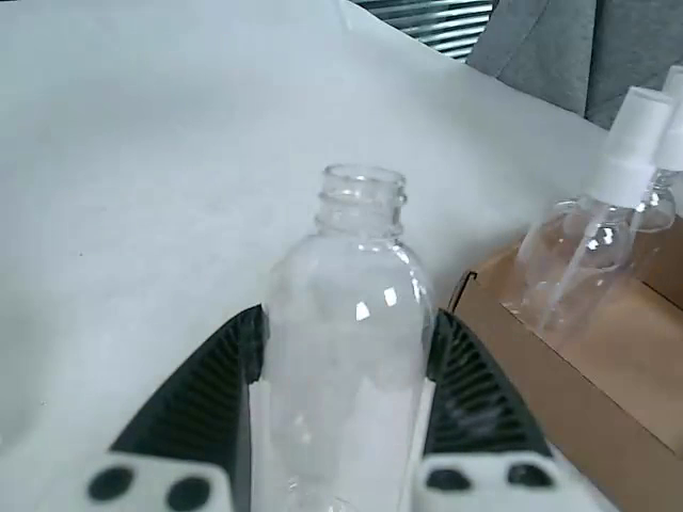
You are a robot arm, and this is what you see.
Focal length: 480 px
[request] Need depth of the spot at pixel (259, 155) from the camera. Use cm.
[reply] 39.5 centimeters.
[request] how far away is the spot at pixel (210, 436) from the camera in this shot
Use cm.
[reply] 8.8 centimeters.
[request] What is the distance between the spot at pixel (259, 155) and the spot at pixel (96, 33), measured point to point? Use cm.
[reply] 26.5 centimeters.
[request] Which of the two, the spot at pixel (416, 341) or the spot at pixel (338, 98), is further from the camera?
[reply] The spot at pixel (338, 98).
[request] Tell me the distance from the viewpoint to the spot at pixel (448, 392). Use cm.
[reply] 10.0 centimeters.
